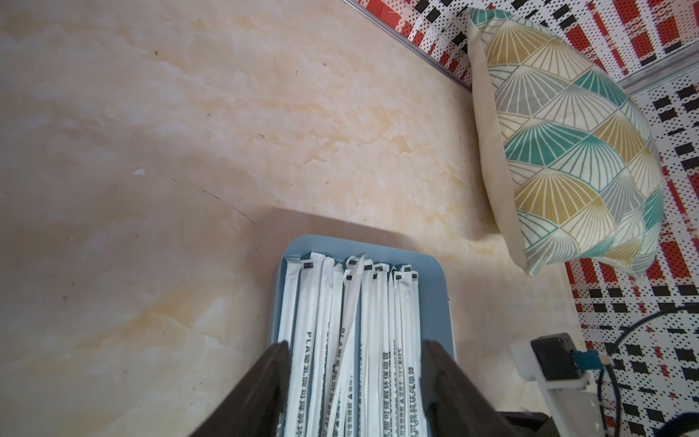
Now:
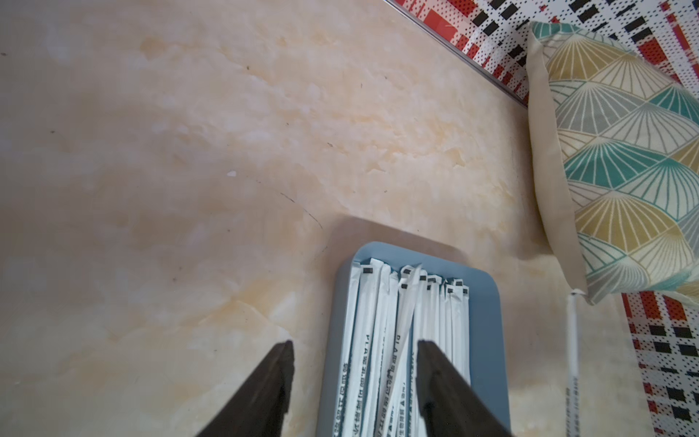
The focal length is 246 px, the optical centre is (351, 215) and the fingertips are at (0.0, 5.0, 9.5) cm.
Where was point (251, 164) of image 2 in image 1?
[163, 160]
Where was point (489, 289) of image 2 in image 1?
[435, 272]
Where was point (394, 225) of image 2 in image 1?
[338, 217]
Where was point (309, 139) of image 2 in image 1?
[236, 130]
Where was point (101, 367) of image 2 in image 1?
out of view
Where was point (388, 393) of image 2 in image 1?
[333, 388]
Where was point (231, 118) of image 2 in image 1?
[136, 110]
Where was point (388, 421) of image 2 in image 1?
[334, 417]
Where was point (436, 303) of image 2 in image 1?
[384, 291]
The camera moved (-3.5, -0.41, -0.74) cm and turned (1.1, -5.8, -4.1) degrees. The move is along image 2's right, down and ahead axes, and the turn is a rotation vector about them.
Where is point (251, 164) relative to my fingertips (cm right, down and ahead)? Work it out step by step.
In image 1: (163, 160)
Lens distortion: small
Without the rotation = (163, 160) rotated by (-1.1, 5.8, 4.1) degrees = (204, 157)
Parallax in x = 204 - 251 = -47 px
Pixels from centre = 204 - 351 = -147 px
Depth = (focal length · move right - pixels from centre · move ahead) / parallax = (246 · (-3.5) - (-147) · (-0.74)) / (-47) = (-861 - 108.78) / (-47) = -969.78 / (-47) = 20.6 cm
Right of the camera ≈ -8.5 cm
Down from the camera ≈ -4.1 cm
From the fingertips = (right, down, depth) - fingertips = (-8.5, -4.1, 20.6) - (0.0, 5.0, 9.5) = (-8.5, -9.1, 11.1) cm
Would closing now pinch that exact spot? no
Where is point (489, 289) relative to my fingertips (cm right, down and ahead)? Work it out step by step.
In image 1: (435, 272)
Lens distortion: small
Without the rotation = (435, 272) rotated by (-1.1, 5.8, 4.1) degrees = (460, 286)
Parallax in x = 460 - 489 = -29 px
Pixels from centre = 460 - 351 = 109 px
Depth = (focal length · move right - pixels from centre · move ahead) / parallax = (246 · (-3.5) - 109 · (-0.74)) / (-29) = (-861 - (-80.66)) / (-29) = -780.34 / (-29) = 26.9 cm
Right of the camera ≈ 15.1 cm
Down from the camera ≈ 7.5 cm
From the fingertips = (right, down, depth) - fingertips = (15.1, 7.5, 26.9) - (0.0, 5.0, 9.5) = (15.1, 2.5, 17.4) cm
Would closing now pinch that exact spot? no
